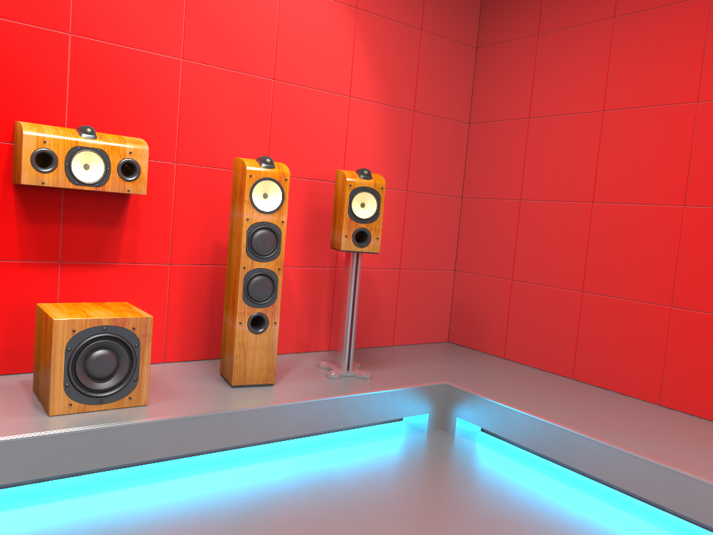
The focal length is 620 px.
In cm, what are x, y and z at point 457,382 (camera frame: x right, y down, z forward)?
(52, 60, 321)

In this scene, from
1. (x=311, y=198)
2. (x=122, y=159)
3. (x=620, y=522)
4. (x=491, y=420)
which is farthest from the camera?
(x=311, y=198)

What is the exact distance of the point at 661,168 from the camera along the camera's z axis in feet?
10.2

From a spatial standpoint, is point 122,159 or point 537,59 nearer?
point 122,159

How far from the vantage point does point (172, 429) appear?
234 cm

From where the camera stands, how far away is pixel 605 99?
3369 millimetres

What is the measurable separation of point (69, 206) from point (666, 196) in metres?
2.86

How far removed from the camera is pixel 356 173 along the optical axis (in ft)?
10.1

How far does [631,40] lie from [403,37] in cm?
129

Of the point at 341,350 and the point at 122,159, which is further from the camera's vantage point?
the point at 341,350

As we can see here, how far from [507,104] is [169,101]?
2094mm

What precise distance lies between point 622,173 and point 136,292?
101 inches

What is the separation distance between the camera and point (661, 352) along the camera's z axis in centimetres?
310

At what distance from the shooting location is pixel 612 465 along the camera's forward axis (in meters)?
2.44

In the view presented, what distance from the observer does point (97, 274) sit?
2.87 m

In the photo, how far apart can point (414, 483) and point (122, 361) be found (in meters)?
1.26

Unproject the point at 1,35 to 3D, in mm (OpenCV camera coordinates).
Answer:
(-1461, -954, 2538)

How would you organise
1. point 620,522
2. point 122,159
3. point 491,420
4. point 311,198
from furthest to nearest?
1. point 311,198
2. point 491,420
3. point 122,159
4. point 620,522

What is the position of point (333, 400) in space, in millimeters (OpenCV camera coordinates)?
(-105, 599, 2776)

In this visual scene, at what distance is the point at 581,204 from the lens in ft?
11.4

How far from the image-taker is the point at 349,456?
9.04 ft

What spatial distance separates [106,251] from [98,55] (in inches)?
34.8

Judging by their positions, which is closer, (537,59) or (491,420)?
(491,420)
